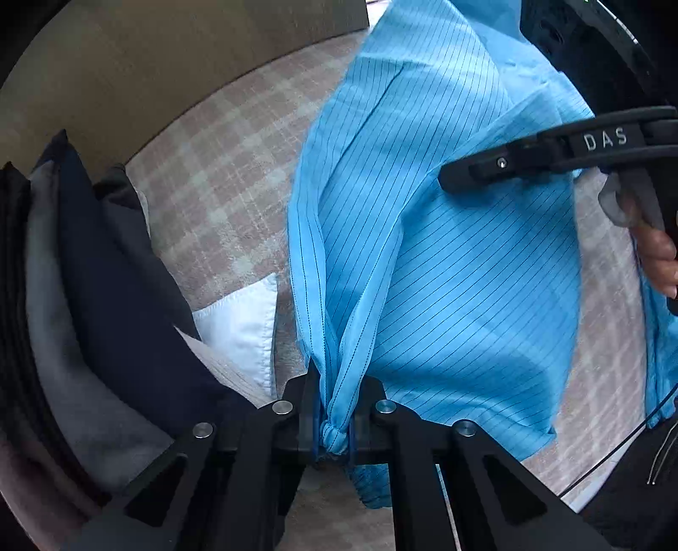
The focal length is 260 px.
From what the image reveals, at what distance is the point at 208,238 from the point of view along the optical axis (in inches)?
6.49

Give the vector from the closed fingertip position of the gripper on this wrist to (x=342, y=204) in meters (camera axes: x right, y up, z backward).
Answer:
(0.004, 0.081, -0.015)

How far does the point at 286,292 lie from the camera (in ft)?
0.502

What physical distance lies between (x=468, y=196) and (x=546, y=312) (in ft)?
0.283

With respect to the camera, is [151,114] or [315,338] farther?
[151,114]

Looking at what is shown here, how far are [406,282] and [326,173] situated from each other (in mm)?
80

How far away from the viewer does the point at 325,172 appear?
147 millimetres

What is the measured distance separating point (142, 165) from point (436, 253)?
26.6 cm

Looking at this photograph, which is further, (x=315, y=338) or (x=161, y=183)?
(x=161, y=183)

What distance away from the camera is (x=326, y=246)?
143 mm

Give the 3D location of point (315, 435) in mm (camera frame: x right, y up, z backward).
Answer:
(-6, -46, -69)

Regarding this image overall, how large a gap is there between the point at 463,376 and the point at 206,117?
279 millimetres

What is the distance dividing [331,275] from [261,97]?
17.2 centimetres

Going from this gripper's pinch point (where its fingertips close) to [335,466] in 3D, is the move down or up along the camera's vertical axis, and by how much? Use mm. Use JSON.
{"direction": "down", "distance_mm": 87}

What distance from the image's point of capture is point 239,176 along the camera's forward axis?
0.168 m

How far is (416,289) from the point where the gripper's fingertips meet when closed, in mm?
53

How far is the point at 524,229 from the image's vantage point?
12.7 centimetres

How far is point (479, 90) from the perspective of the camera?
14.2 centimetres

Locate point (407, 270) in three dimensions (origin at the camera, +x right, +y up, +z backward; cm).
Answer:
(3.8, 0.7, -13.6)

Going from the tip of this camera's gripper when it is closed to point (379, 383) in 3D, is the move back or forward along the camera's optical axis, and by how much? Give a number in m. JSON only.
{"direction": "back", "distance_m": 0.035}

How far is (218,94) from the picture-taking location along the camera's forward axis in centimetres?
18.0

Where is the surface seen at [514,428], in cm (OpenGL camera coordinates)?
(10.7, -8.7, -11.1)

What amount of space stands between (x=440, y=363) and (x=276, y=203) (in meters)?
0.138

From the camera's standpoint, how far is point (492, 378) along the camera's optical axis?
12.0 centimetres

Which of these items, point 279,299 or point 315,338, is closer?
point 315,338
